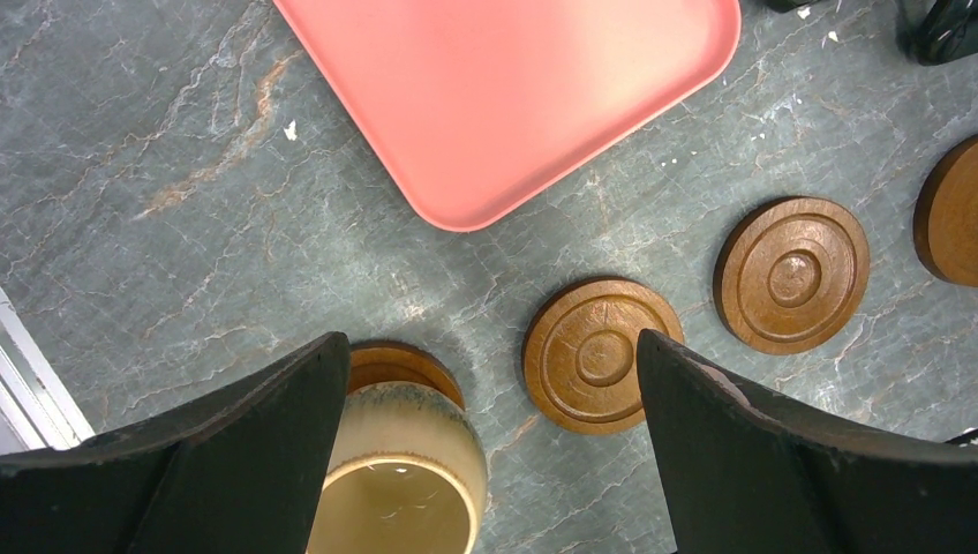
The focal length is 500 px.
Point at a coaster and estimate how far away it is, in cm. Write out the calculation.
Pixel: (579, 349)
Edge pixels: (561, 425), (631, 281)
Size in pixels = sqrt((631 - 561)**2 + (425 - 281)**2) = 160 px
Physical size ~ 10.6 cm
Depth = focal length * physical size / size in pixels = 500 * 10.6 / 160 = 33.1 cm
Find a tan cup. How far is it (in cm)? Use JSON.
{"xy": [401, 501], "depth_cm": 28.1}
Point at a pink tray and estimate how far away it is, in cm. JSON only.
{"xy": [490, 89], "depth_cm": 28.6}
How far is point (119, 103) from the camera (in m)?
0.263
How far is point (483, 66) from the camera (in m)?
0.282
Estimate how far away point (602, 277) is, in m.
0.321
